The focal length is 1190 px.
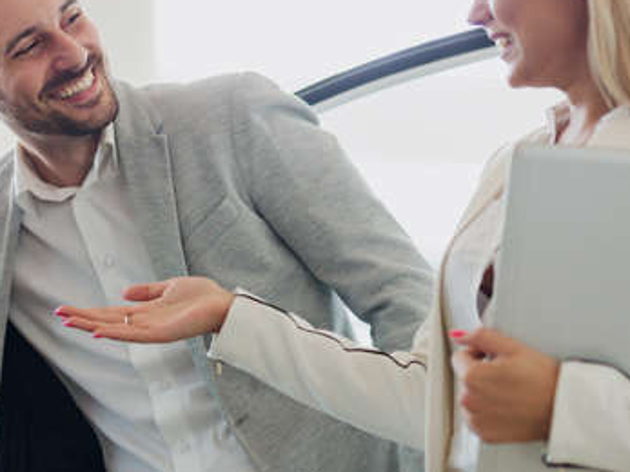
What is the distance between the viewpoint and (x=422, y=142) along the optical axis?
12508mm

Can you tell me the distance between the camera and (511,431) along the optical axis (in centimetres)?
89

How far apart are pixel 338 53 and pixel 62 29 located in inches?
392

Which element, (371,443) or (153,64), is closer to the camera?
(371,443)

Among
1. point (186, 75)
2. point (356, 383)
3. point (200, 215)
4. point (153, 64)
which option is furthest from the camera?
point (186, 75)

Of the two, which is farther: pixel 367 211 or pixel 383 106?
pixel 383 106

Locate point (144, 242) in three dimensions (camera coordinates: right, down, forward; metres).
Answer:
(-0.20, 0.01, 1.37)

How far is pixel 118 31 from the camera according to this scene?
3.07 m

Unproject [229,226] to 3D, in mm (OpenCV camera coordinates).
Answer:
(-98, -12, 1371)

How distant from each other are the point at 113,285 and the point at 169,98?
248mm

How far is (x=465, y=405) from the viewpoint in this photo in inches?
35.1

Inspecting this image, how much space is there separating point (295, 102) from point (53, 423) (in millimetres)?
489

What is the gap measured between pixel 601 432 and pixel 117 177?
0.78m

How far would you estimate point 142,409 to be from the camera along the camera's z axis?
54.0 inches

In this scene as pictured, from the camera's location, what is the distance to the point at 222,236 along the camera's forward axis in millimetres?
1368

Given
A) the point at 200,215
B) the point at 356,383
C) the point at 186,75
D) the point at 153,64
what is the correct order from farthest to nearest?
1. the point at 186,75
2. the point at 153,64
3. the point at 200,215
4. the point at 356,383

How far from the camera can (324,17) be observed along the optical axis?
1009 cm

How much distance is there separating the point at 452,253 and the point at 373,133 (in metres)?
11.3

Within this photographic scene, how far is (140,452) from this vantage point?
1.39 meters

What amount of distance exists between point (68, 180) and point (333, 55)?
10.1 metres

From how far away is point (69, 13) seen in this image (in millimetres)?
1547

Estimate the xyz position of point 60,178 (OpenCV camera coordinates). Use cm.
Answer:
(-32, -7, 148)

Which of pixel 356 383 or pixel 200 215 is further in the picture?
pixel 200 215
